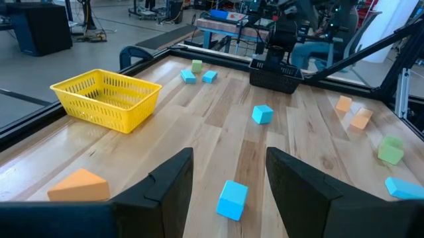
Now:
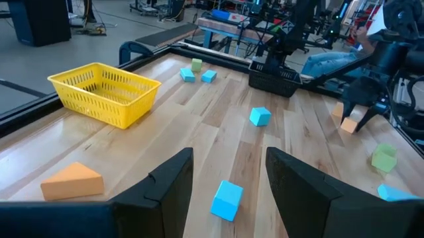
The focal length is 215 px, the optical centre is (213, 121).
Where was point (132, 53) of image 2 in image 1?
[132, 58]
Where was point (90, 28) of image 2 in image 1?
[90, 35]
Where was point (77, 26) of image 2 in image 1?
[78, 33]
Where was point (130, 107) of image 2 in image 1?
[132, 111]
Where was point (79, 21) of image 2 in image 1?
[80, 29]
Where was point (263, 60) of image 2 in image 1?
[263, 57]
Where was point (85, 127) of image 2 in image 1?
[88, 133]
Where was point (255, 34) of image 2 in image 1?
[254, 32]
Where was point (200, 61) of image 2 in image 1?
[200, 62]
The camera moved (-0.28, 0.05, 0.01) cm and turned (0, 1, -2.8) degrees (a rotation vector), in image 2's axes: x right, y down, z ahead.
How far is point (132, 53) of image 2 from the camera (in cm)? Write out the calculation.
Same point in image 1: (132, 58)
Lens distortion: small
With the camera's turn undone = (132, 58) rotated by (0, -1, 2.8) degrees = (131, 54)
Shift in x = 131 − 132 = -1 px, too small to triangulate
Estimated depth ≈ 66.6 cm
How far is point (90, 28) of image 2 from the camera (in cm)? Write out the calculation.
Same point in image 1: (90, 35)
Lens distortion: small
With the camera's turn undone = (90, 35) rotated by (0, -1, 2.8) degrees = (89, 28)
Shift in x = 89 − 90 = -1 px, too small to triangulate
Estimated depth ≈ 410.7 cm
